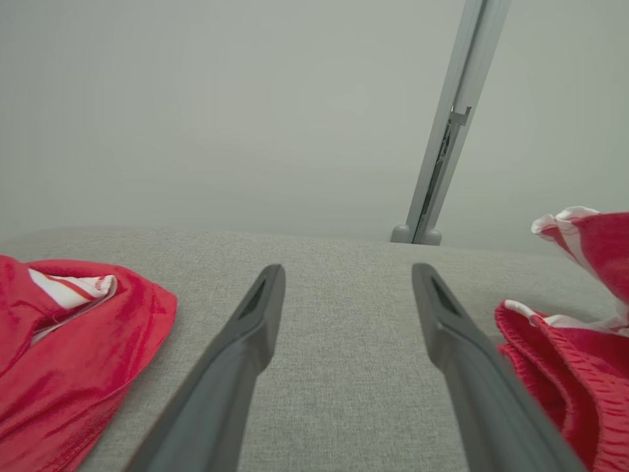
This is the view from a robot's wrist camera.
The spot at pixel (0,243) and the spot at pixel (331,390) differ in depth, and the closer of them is the spot at pixel (331,390).
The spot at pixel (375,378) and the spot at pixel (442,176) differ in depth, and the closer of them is the spot at pixel (375,378).
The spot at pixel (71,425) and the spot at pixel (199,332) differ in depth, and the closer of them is the spot at pixel (71,425).
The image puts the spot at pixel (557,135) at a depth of 60.1 centimeters.
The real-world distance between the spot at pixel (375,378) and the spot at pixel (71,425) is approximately 16.1 centimeters.
